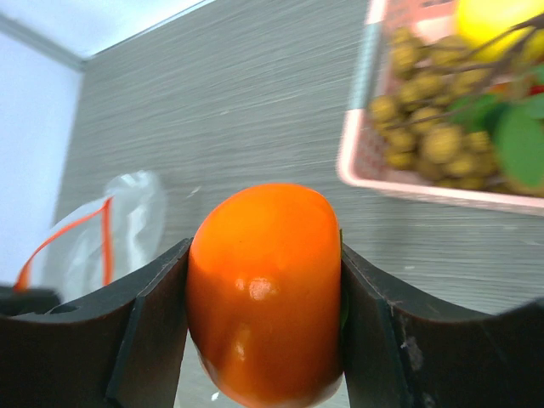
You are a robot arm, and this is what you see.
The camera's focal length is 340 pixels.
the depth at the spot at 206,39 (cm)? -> 54.3 cm
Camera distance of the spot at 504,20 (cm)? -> 24.0 cm
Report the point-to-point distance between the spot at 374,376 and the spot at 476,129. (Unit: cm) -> 20.0 cm
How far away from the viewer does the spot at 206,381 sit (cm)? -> 41.2 cm
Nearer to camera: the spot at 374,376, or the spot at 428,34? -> the spot at 374,376
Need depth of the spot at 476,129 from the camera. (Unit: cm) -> 22.2 cm
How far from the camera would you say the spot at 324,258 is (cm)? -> 10.6 cm
